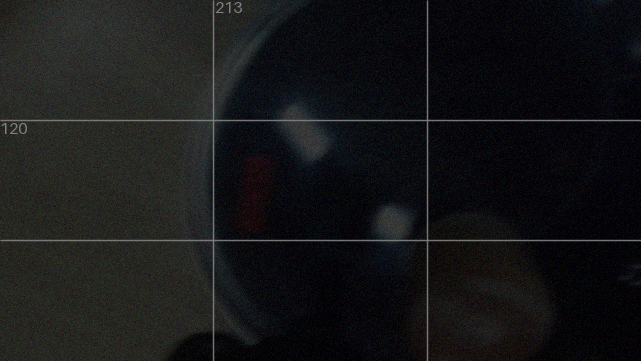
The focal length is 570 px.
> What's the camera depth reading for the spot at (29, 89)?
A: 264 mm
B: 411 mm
A
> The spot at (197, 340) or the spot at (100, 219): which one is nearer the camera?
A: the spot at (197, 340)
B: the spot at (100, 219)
A
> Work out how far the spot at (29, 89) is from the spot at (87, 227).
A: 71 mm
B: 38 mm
A
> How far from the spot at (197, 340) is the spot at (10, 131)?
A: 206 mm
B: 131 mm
A
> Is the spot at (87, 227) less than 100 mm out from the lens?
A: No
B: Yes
A
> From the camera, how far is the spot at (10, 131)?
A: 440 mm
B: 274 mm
B
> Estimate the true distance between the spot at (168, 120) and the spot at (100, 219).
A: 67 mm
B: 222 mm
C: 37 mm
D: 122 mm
A
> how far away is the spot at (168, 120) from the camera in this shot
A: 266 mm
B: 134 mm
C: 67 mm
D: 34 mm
A
